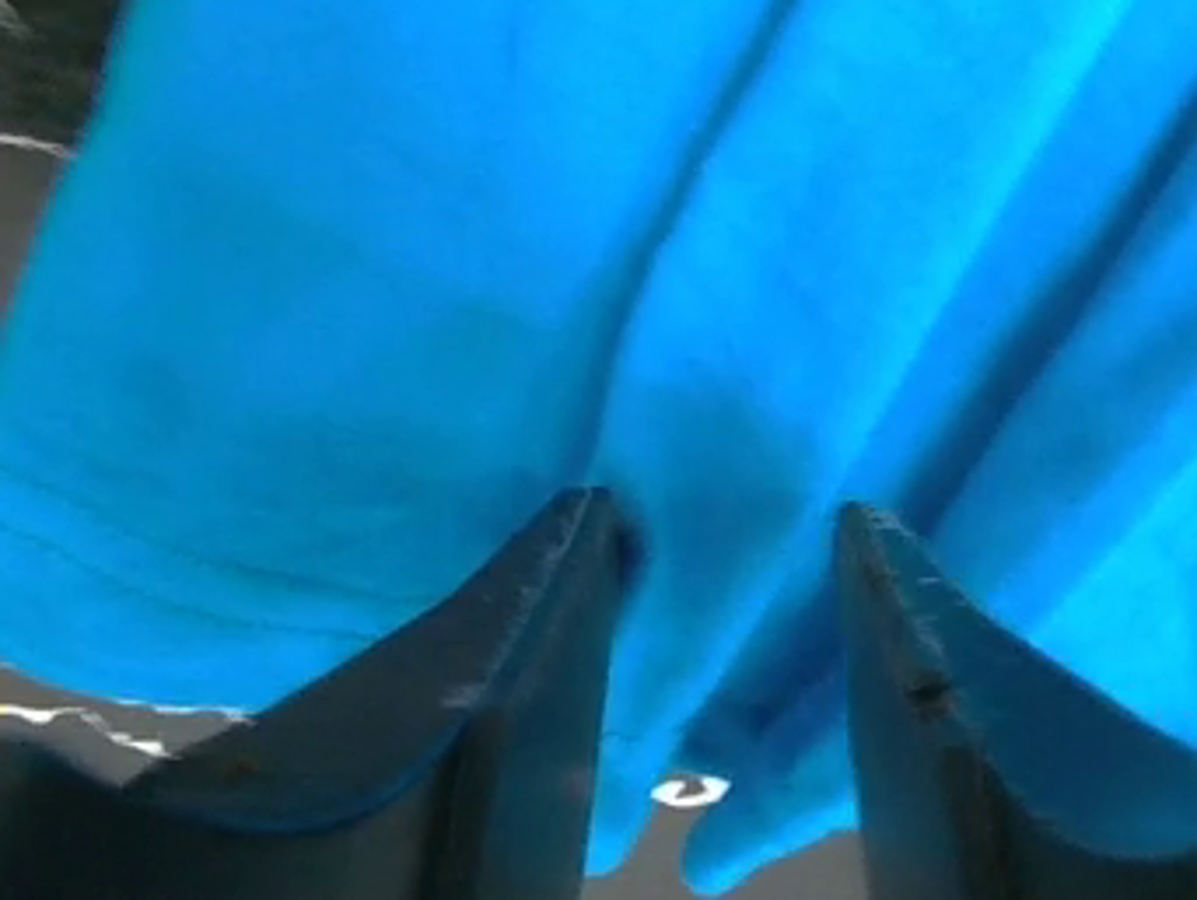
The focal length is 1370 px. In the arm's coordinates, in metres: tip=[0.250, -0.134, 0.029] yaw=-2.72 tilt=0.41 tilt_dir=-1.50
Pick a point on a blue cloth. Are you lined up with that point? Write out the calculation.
Blue cloth: at (1135, 47)
Going straight down, the gripper lands at: (719, 529)
Gap right in the picture ≈ 0.044 m
Gap up in the picture ≈ 0.050 m
Picture right, in the arm's axes = (cos(yaw), sin(yaw)) = (cos(-2.72), sin(-2.72)) = (-0.912, -0.409)
Picture up, in the arm's axes = (-sin(yaw), cos(yaw)) = (0.409, -0.912)
Move = gap right × picture right + gap up × picture up = 0.044 × (-0.912, -0.409) + 0.050 × (0.409, -0.912) = (-0.020, -0.064) m
New position = tip + move = (0.250, -0.134) + (-0.020, -0.064) = (0.230, -0.198) m
Length of the move = √((-0.020)² + (-0.064)²) = 0.067 m
Lined up (within 0.02 m)? 0.067 ≥ 0.02, so no
